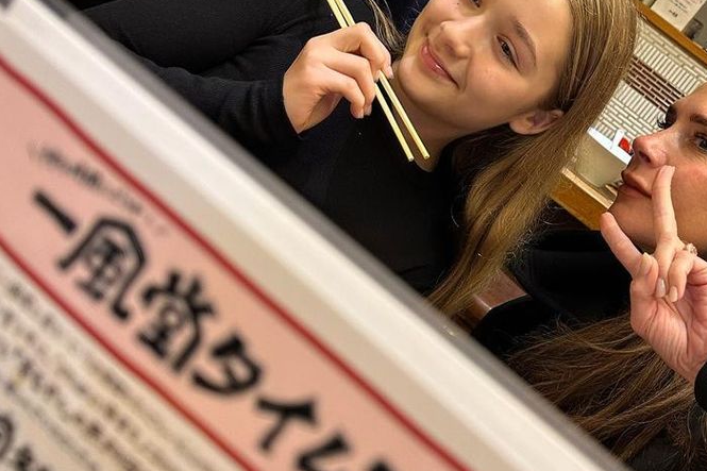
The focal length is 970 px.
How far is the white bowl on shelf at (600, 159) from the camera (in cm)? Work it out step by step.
Edges: (608, 139), (586, 184)
Actual span ≈ 22.2 cm
Span in pixels = √((608 - 586)² + (184 - 139)²) = 50 px
Depth = focal length × actual span / span in pixels = 970 × 22.2 / 50 = 430.7 cm
